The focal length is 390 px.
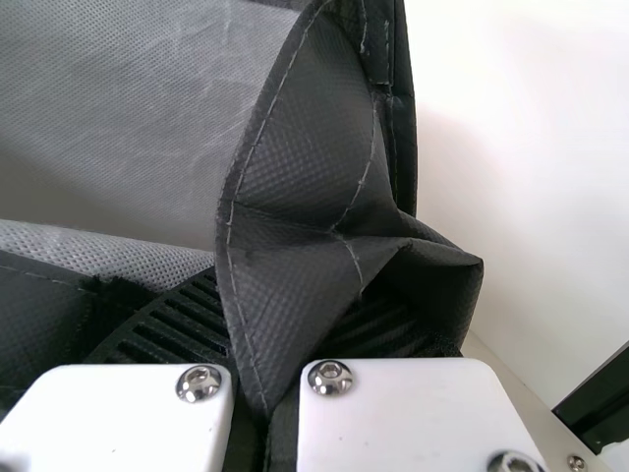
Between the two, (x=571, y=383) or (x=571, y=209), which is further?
(x=571, y=383)

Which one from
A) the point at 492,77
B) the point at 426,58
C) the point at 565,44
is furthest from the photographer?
the point at 426,58

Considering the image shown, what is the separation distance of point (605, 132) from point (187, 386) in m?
0.250

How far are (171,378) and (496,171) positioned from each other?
0.923ft

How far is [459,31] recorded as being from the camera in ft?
0.886

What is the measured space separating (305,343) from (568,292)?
26.7 centimetres

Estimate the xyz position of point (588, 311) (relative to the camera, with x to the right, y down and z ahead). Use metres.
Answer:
(0.188, 0.052, 0.263)

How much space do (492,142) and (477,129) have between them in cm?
1.6

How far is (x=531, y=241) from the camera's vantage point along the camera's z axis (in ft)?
0.926

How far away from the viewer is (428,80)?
31.0 cm

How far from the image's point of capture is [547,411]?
32.6 cm

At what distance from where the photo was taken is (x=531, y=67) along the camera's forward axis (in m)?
0.235

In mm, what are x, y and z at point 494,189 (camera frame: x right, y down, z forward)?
(137, -35, 294)

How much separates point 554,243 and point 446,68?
150 mm

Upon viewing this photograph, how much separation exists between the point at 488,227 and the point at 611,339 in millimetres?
111

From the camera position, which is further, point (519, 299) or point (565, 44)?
point (519, 299)

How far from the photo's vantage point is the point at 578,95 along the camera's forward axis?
21.8 centimetres

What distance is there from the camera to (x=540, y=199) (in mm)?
263

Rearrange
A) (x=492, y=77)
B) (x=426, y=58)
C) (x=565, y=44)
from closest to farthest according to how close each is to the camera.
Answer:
(x=565, y=44) < (x=492, y=77) < (x=426, y=58)

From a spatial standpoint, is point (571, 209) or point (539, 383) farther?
point (539, 383)

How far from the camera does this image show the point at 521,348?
332 mm

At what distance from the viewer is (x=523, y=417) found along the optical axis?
32.4 centimetres

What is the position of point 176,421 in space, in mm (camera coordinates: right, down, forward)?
(-22, 29, 60)
